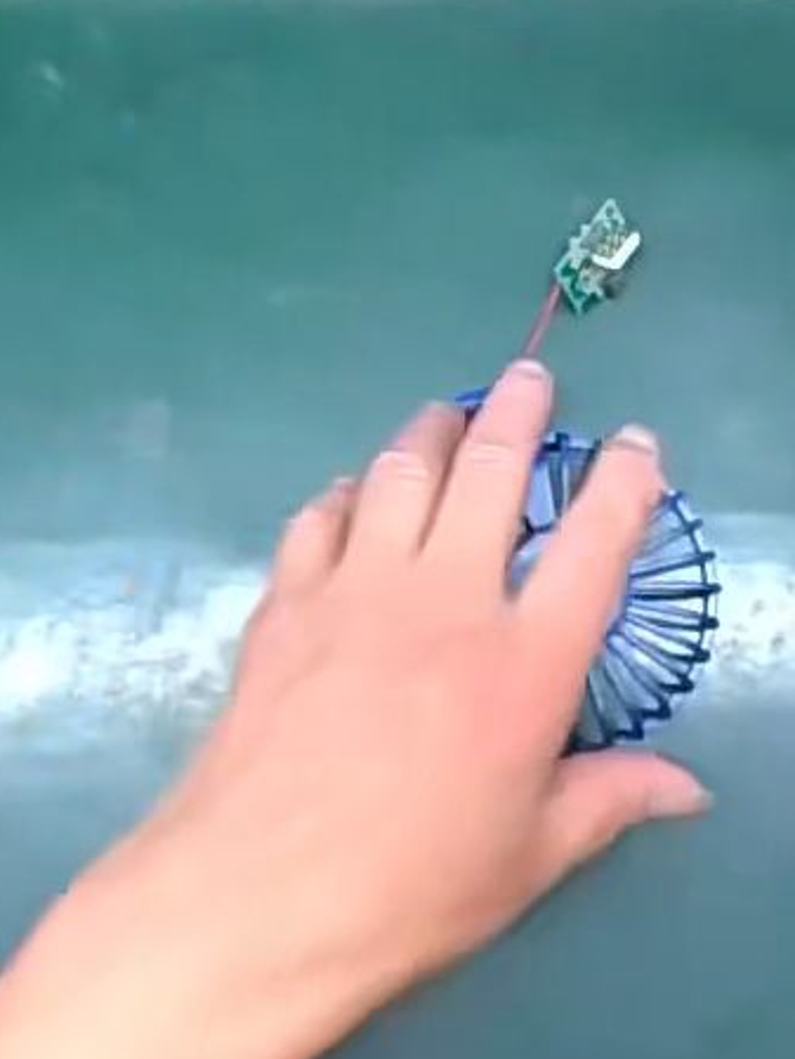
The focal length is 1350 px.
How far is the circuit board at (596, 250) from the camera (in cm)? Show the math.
Edge pixels: (623, 214), (566, 306)
Real size ≈ 3.2 cm
Size in pixels = √((623 - 566)² + (306 - 214)²) = 108 px
Distance from the camera = focal length · real size / size in pixels = 1350 · 3.2 / 108 = 40.0 cm
